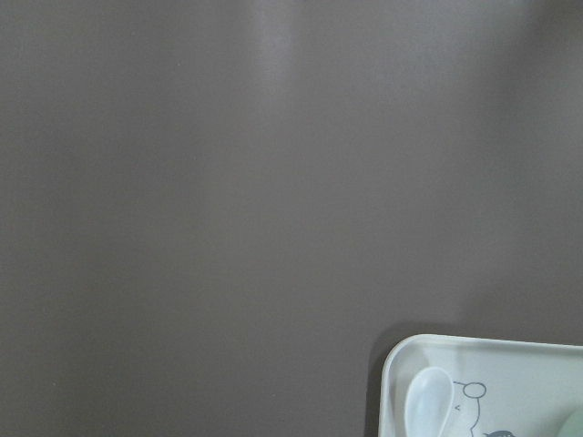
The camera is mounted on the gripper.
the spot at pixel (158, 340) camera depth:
308 millimeters
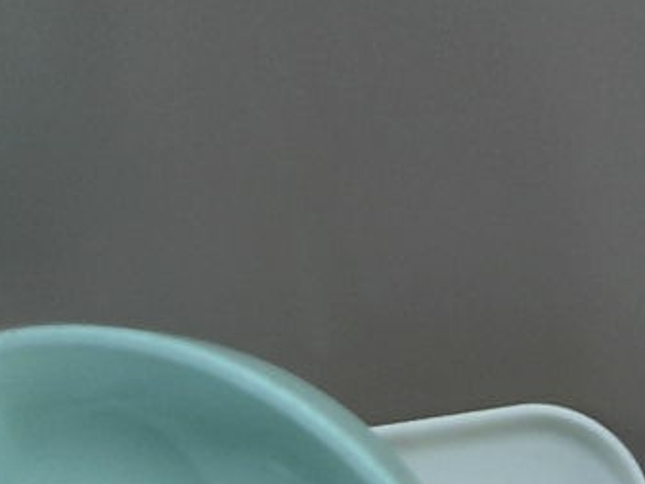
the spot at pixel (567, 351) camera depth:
284 millimeters
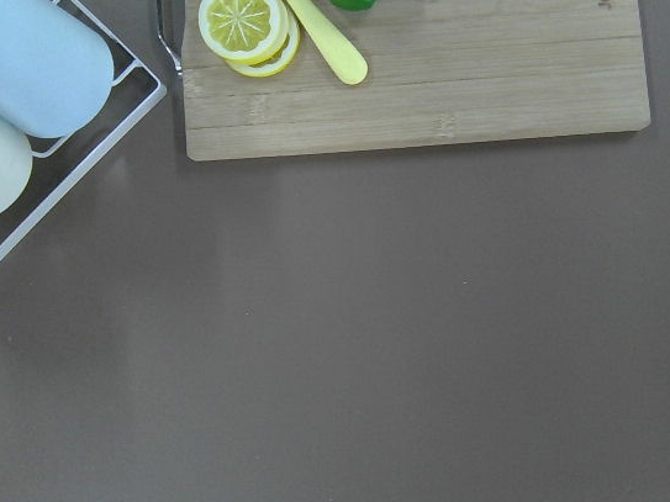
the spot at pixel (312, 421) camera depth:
418 millimeters
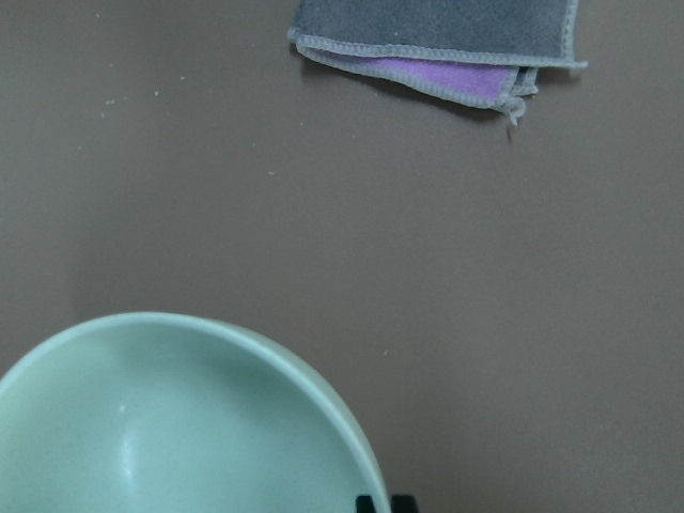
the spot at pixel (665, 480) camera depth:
224 millimeters
